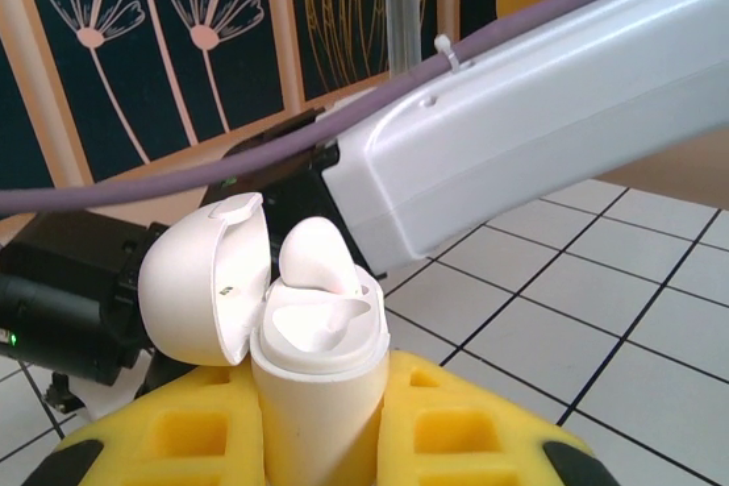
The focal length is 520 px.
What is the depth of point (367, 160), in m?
0.173
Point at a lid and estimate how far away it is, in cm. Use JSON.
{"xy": [204, 278], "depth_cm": 7.1}
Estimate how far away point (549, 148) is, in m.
0.174
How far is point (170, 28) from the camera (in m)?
0.646
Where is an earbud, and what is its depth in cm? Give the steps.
Location: (315, 258)
Endpoints: (281, 249), (351, 259)
Size in pixels = √((351 - 281)² + (259 - 249)²) = 71 px
Actual size ≈ 1.3 cm
Distance from the camera = focal length × actual size / size in pixels = 520 × 1.3 / 71 = 9.5 cm
